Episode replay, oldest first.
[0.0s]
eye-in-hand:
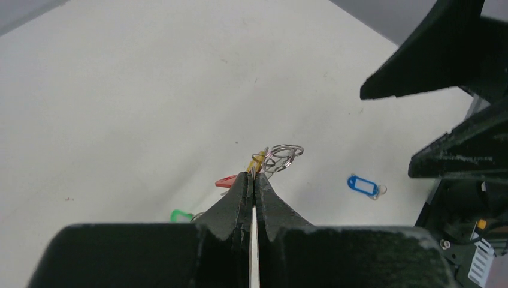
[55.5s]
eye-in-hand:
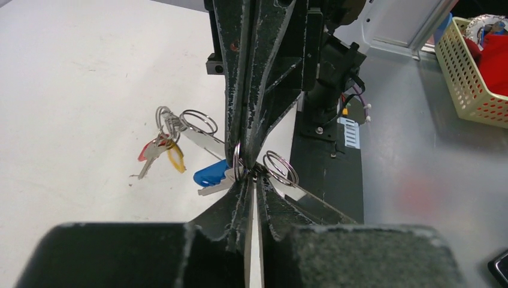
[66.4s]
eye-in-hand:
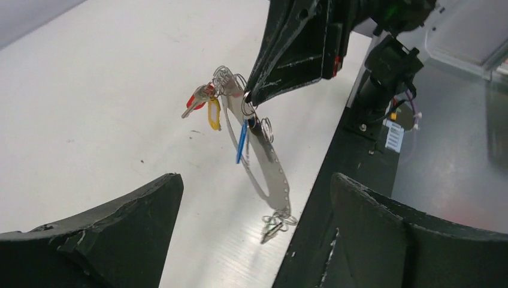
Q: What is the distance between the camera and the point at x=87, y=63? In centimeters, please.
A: 53.9
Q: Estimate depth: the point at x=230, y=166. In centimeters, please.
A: 45.0
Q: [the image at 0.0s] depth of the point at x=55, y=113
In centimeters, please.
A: 38.6
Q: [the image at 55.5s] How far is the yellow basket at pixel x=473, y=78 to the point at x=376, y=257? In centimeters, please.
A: 68.7
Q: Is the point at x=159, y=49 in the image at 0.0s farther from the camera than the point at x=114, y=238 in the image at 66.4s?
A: Yep
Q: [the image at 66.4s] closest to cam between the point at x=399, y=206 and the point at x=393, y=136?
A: point at x=399, y=206
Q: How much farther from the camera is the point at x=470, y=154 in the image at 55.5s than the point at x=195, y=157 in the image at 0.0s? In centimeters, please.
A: 12.3
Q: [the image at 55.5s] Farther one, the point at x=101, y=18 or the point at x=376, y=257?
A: point at x=101, y=18
